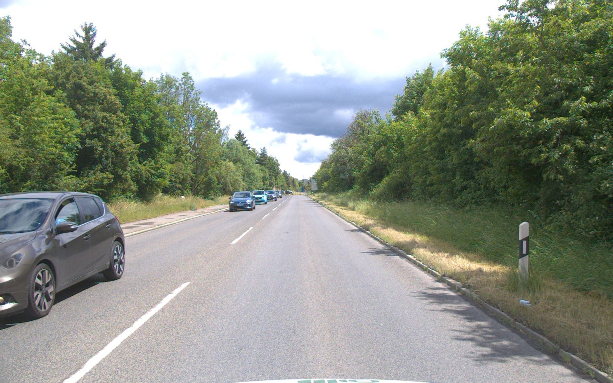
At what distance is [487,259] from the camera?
1211 cm

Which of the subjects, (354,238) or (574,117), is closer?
(574,117)

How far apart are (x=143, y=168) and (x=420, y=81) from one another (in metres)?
27.9

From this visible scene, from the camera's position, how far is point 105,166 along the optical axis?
31.2m

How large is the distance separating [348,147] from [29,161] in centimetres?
3869

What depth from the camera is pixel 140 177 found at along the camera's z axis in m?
36.8

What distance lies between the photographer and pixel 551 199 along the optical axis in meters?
13.5

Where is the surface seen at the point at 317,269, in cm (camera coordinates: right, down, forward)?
(12, 149, 990)

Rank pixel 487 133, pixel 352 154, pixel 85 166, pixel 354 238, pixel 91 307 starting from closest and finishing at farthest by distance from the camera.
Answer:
1. pixel 91 307
2. pixel 487 133
3. pixel 354 238
4. pixel 85 166
5. pixel 352 154

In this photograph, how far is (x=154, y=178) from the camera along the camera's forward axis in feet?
130

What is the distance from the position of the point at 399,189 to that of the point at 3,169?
24.9m

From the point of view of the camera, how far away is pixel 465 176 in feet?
68.8

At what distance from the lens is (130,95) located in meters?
36.8

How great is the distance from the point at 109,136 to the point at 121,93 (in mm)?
8718

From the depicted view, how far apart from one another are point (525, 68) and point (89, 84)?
25.4 metres

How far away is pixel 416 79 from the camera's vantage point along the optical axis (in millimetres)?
50407

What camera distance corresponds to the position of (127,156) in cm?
3125

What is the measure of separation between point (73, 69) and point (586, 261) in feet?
95.0

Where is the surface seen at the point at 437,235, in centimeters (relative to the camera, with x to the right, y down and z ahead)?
(415, 147, 1697)

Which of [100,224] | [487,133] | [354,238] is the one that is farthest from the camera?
[354,238]

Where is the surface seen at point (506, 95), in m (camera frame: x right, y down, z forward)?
(5.77, -2.61, 15.21)

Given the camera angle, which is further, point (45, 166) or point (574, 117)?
point (45, 166)

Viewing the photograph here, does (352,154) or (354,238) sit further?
(352,154)
